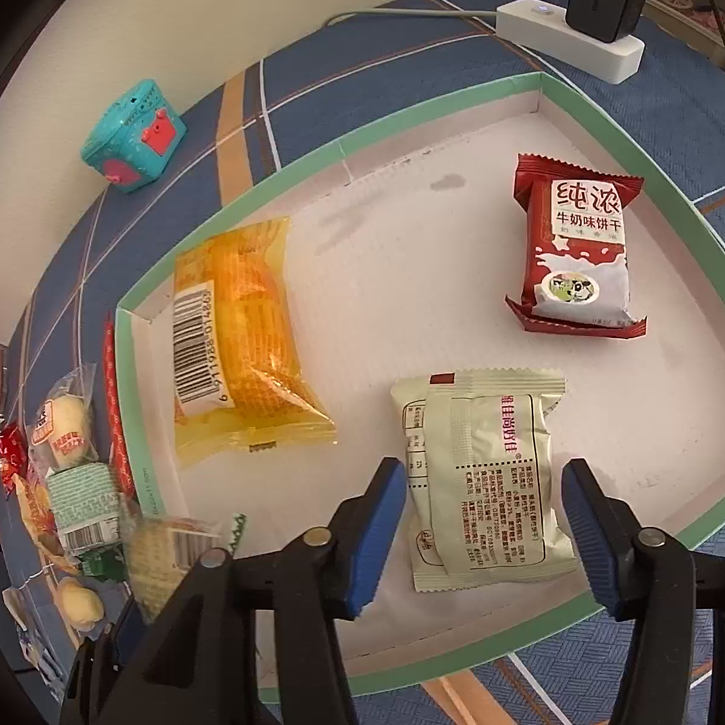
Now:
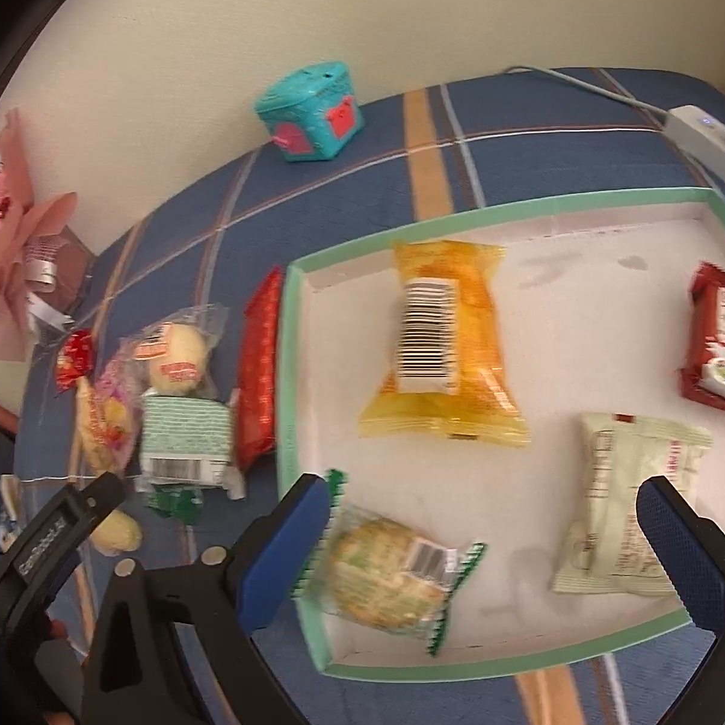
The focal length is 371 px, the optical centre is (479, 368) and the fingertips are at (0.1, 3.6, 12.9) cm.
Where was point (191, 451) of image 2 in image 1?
[90, 516]
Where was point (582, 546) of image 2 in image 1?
[422, 544]
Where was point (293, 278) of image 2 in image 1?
[121, 320]
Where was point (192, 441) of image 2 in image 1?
[88, 507]
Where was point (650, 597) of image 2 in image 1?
[538, 583]
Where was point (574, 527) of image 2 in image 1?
[412, 521]
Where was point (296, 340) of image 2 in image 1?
[136, 380]
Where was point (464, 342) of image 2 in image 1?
[228, 346]
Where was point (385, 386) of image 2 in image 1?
[176, 415]
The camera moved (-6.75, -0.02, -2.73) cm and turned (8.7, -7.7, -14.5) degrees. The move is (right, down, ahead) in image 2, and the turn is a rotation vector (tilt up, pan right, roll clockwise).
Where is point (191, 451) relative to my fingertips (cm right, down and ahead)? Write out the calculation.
In image 1: (90, 516)
Lens distortion: too large to triangulate
Depth by eye ≈ 15.5 cm
Right of the camera ≈ -15.9 cm
Down from the camera ≈ 4.6 cm
From the fingertips = (right, down, depth) − fingertips = (-15.9, 4.6, 15.5) − (0.1, 3.6, 12.9) = (-16.0, 1.0, 2.6) cm
If I closed now, would that point be between the fingertips? no
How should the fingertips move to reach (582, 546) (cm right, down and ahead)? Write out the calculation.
In image 1: (422, 544)
Lens distortion: too large to triangulate
Depth by eye ≈ 14.5 cm
Right of the camera ≈ 4.5 cm
Down from the camera ≈ 7.8 cm
From the fingertips = (right, down, depth) − fingertips = (4.5, 7.8, 14.5) − (0.1, 3.6, 12.9) = (4.4, 4.2, 1.6) cm
If I closed now, would that point be between the fingertips? no
